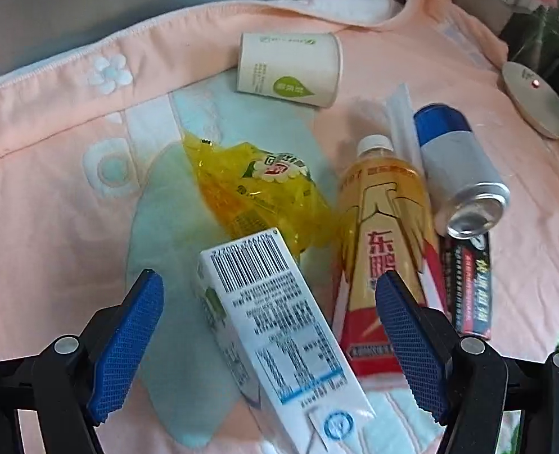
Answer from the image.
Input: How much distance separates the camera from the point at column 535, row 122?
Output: It's roughly 43.1 cm from the lens.
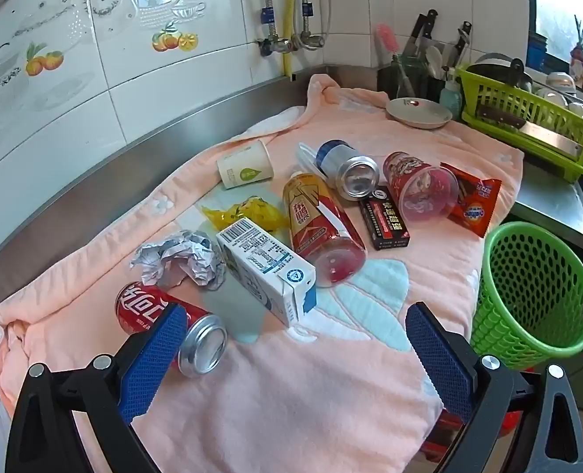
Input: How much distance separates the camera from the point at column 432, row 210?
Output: It's roughly 34.8 cm from the lens.
